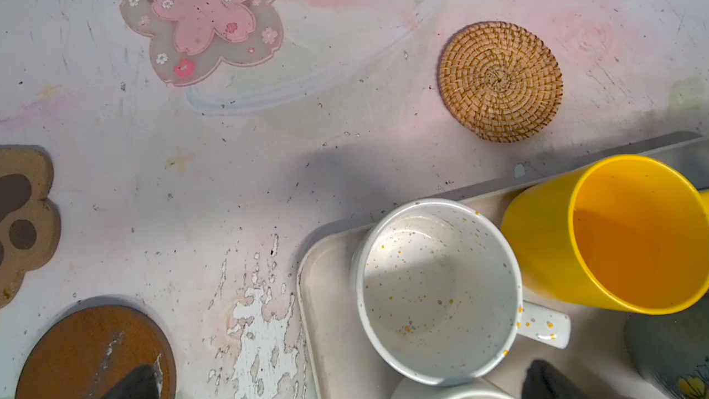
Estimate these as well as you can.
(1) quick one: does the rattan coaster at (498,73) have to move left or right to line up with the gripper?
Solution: Left
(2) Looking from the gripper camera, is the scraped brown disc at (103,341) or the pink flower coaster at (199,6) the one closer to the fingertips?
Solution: The scraped brown disc
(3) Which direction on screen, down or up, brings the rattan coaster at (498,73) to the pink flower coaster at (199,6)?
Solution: Up
